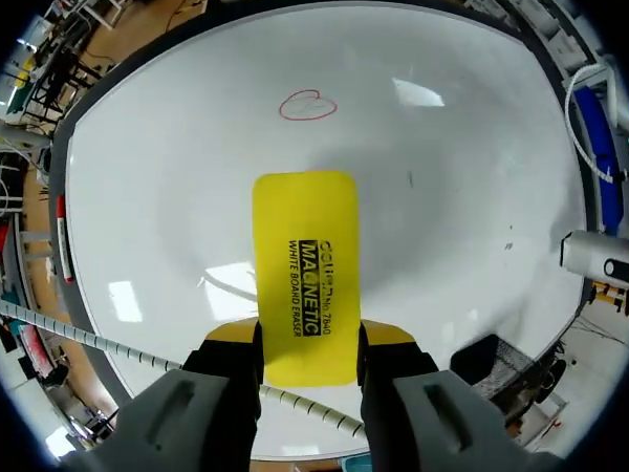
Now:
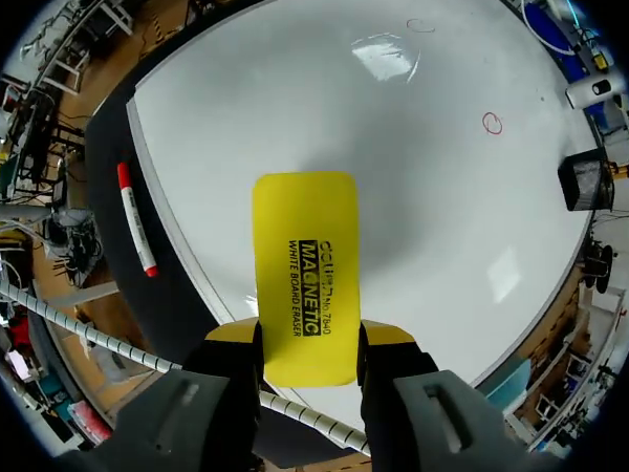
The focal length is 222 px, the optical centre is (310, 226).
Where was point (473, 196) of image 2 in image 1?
hidden
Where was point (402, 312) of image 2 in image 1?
hidden
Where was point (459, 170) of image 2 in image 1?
hidden
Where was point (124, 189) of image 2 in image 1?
[59, 218]
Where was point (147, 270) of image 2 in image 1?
[65, 279]
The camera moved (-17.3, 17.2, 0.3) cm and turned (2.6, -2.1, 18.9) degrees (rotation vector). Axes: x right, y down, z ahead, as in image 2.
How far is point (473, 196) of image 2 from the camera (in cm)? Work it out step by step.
In image 1: hidden, so can't triangulate
Depth ≈ 17.0 cm
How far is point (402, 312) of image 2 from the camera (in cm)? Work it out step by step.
In image 1: hidden, so can't triangulate
Depth ≈ 17.4 cm
